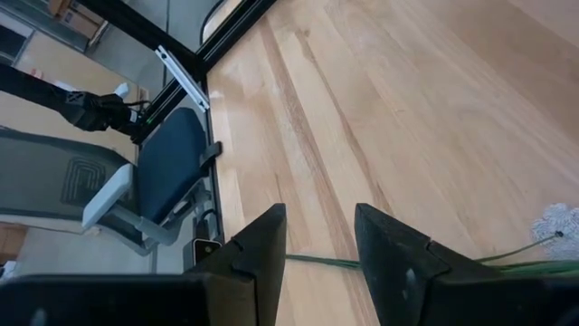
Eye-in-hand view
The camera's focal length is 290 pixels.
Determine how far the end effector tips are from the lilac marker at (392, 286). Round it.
I'd need a view that shows the lilac marker, and this one doesn't.
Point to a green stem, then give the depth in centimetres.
(319, 261), 30 centimeters
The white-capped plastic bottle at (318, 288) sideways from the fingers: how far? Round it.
The camera can't see the white-capped plastic bottle from here.
